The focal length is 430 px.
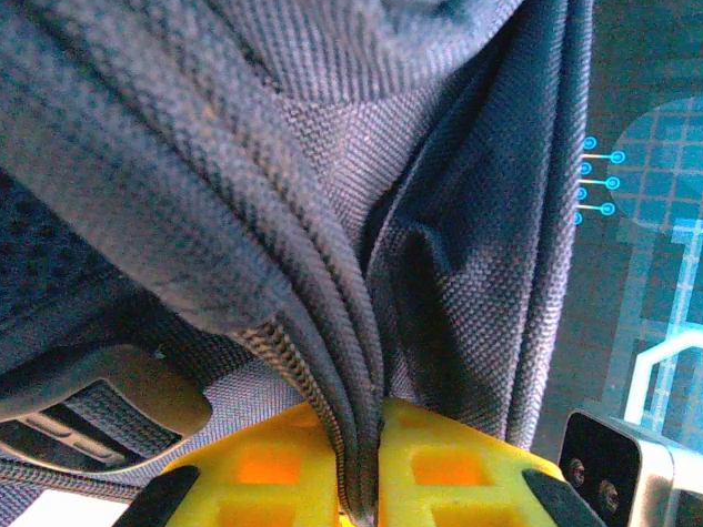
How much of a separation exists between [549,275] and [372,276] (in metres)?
0.03

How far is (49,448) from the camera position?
0.289 feet

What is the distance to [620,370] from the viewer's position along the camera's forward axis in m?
0.60

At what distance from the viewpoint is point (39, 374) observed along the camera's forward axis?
0.07m

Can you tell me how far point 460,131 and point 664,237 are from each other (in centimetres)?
63.7

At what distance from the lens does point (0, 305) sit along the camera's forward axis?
64 millimetres

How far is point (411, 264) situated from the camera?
0.282 ft

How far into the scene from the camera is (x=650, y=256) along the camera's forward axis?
58.2cm

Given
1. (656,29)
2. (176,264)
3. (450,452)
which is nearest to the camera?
(176,264)

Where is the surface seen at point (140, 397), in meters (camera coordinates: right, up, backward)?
(-0.039, -0.025, -0.080)

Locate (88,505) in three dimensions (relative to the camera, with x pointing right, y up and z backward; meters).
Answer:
(-0.091, -0.083, -0.148)

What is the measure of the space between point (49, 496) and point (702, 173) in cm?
71.9

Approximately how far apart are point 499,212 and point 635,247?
0.64 metres

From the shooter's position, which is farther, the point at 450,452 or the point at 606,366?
the point at 606,366

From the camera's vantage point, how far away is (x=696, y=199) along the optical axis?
557mm

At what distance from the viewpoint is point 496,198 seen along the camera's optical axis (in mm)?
74

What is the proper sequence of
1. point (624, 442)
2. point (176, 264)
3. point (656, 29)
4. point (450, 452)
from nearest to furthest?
point (176, 264), point (450, 452), point (624, 442), point (656, 29)

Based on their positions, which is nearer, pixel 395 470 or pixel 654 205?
pixel 395 470

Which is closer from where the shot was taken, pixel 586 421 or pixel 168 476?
pixel 168 476

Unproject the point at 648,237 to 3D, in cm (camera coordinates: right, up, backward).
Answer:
(40.6, 3.5, -58.4)

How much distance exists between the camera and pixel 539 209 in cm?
7.0

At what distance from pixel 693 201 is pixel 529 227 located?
648 mm

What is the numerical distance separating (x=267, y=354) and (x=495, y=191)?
4.6 cm
